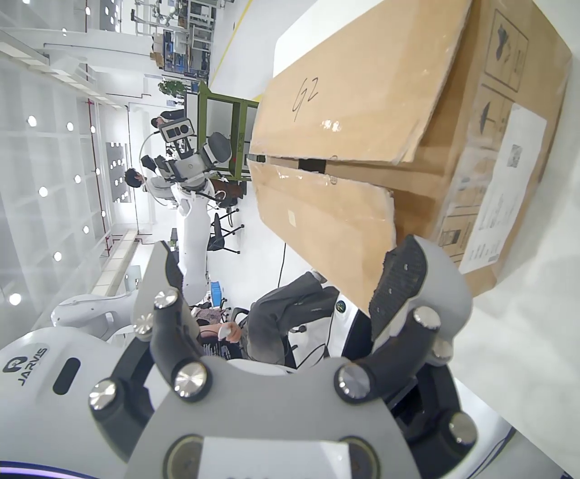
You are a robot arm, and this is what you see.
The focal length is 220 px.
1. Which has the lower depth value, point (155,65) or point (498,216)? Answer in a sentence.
Looking at point (155,65) and point (498,216), the camera sits closer to point (498,216).
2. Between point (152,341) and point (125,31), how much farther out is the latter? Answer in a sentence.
Taking point (152,341) as the reference, point (125,31) is farther away by 4.14 metres.
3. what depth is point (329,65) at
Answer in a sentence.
The range from the camera to point (329,65) is 0.19 metres.
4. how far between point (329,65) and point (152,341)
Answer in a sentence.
A straight line from point (329,65) to point (152,341) would be 0.24 metres long.
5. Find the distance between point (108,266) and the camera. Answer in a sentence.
In this image, the depth of point (108,266) is roughly 5.54 metres.
